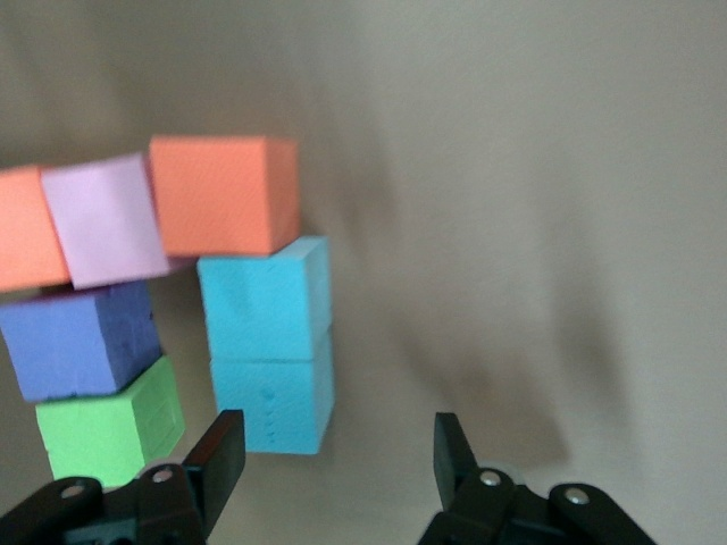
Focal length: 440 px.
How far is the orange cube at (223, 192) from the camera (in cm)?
22.4
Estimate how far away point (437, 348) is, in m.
0.296
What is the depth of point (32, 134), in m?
0.286
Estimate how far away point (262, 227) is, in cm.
22.6
